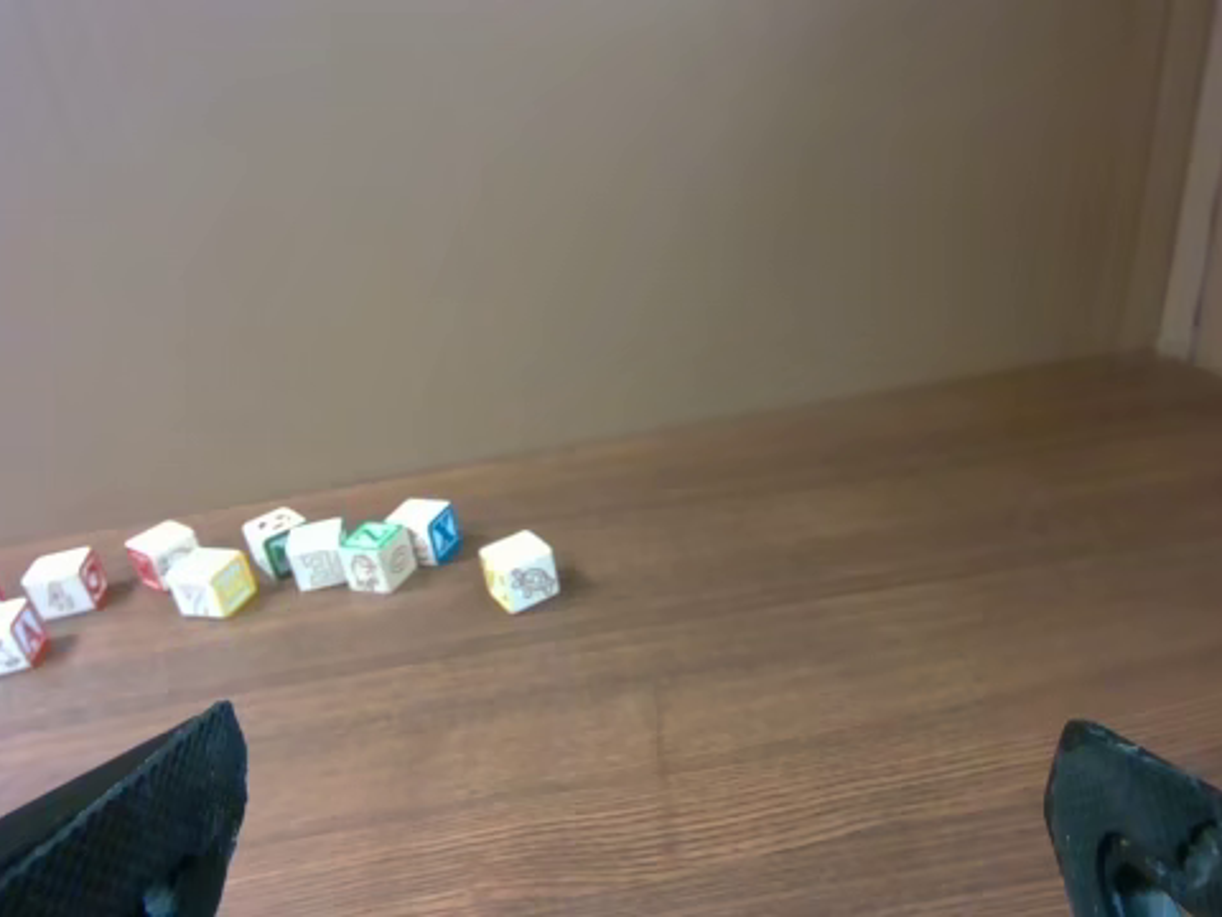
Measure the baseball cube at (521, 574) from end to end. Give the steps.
Actual span ≈ 3.9 cm
Endpoints: (508, 539), (534, 606)
Apparent span = √((534 - 508)² + (606 - 539)²) = 72 px
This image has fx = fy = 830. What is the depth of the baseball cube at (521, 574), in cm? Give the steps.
Depth = focal length · actual span / apparent span = 830 · 3.9 / 72 = 45.0 cm
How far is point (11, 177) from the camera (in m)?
0.503
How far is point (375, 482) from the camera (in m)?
0.624
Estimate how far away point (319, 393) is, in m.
0.592
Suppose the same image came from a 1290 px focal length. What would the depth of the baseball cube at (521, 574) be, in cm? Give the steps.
Depth = focal length · actual span / apparent span = 1290 · 3.9 / 72 = 69.9 cm
